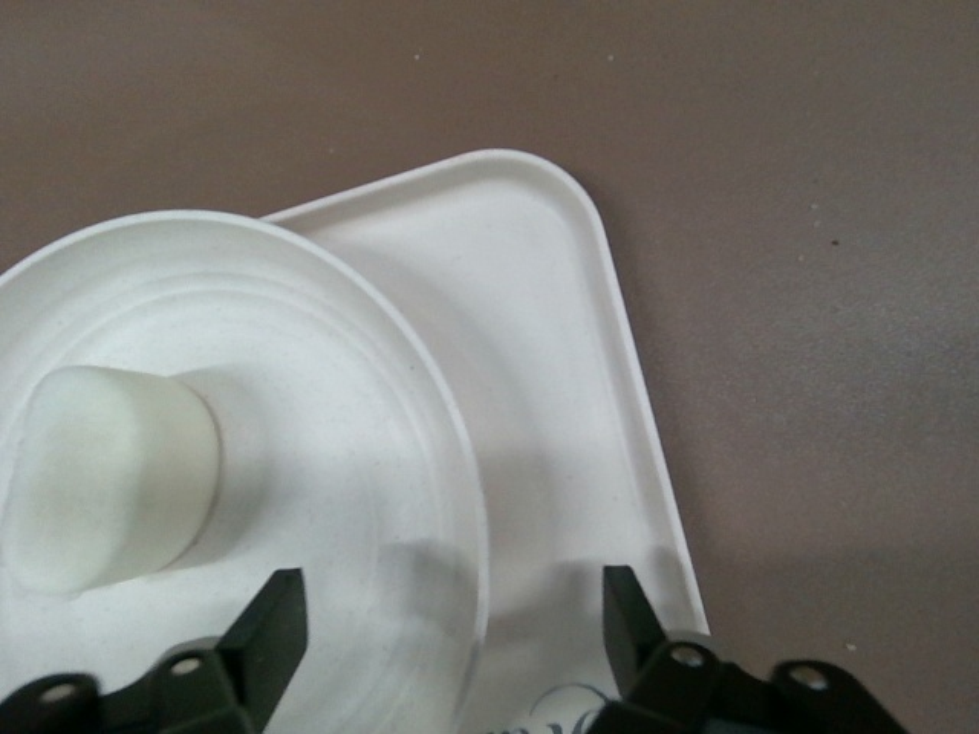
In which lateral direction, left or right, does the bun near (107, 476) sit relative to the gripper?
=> Left
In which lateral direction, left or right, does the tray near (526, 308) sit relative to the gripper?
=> Right
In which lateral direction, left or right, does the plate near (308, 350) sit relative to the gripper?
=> Left
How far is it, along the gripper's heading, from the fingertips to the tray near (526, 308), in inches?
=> Approximately 0.8 in
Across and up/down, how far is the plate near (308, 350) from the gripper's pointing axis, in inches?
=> Left 1.8 in, then up 2.5 in
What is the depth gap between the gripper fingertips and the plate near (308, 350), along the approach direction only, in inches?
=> Approximately 1.2 in
